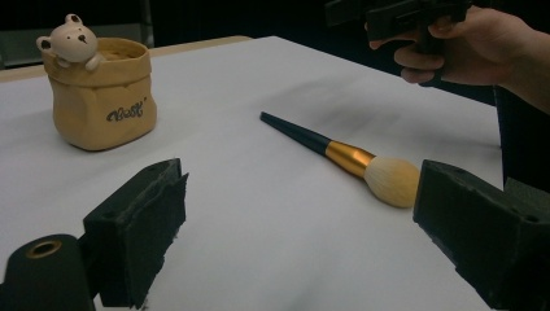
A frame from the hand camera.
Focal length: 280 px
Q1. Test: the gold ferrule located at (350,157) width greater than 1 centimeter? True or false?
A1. true

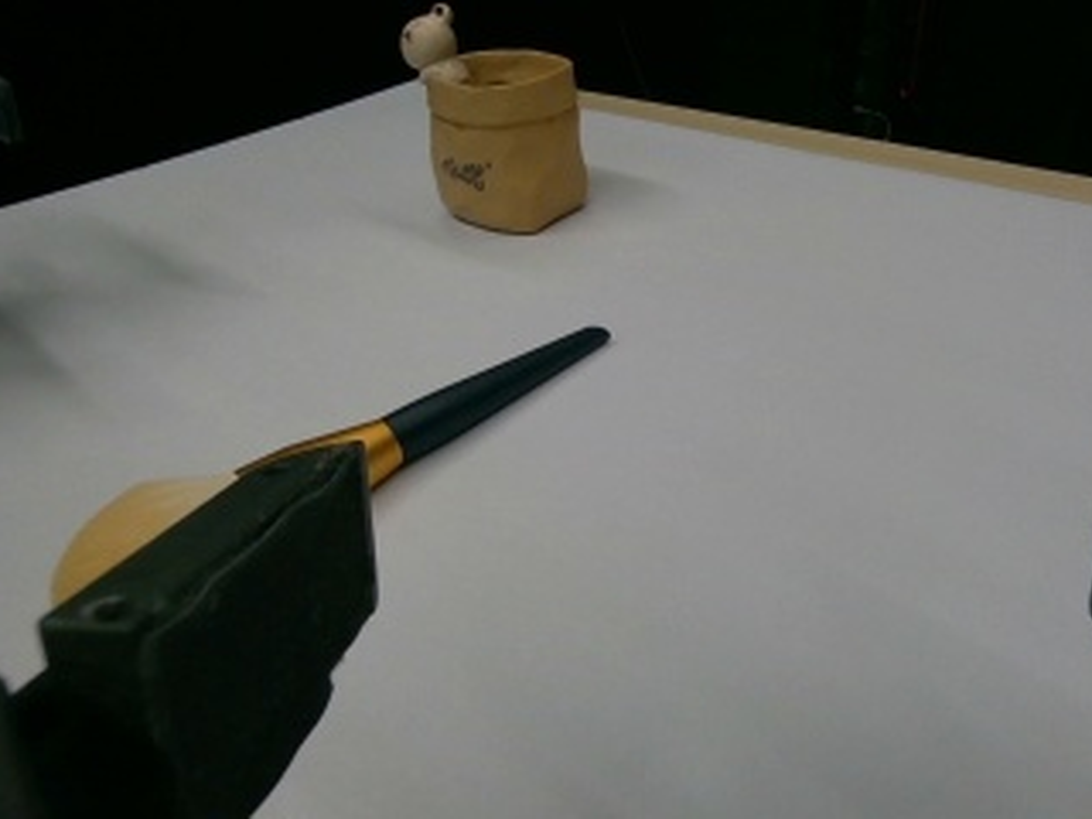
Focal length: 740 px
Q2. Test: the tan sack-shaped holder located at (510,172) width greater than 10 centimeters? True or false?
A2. false

